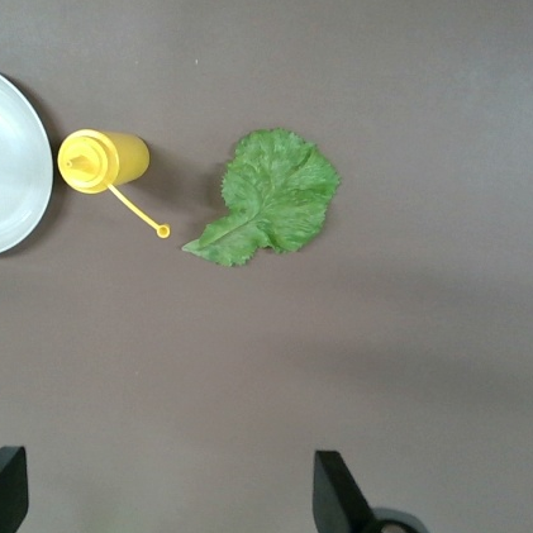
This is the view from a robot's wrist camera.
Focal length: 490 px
> With respect to the gripper, is the leaf at <277, 186> located on the left or on the right?
right
> With respect to the gripper, is the yellow squeeze bottle at <98, 161> located on the left or on the right?
left
> Looking at this photo, what's the depth of the yellow squeeze bottle at <98, 161>?
roughly 361 millimetres
> Along the gripper's own up/down axis, how far is the yellow squeeze bottle at <98, 161> from the gripper's pointing line?
up: 126 millimetres
> Along the approach direction, how far is the leaf at <277, 186> past the fingertips?
roughly 345 millimetres
